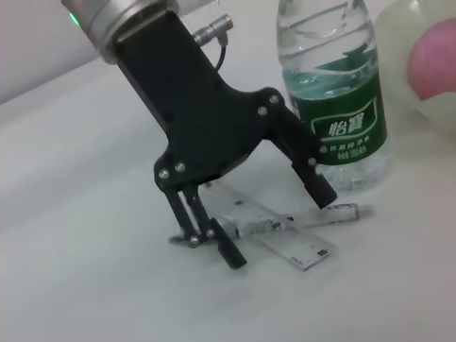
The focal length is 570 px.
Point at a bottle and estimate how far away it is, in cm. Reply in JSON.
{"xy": [327, 44], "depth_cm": 34.6}
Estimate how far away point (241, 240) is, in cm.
41.6
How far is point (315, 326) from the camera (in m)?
0.339
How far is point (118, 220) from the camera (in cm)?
48.7
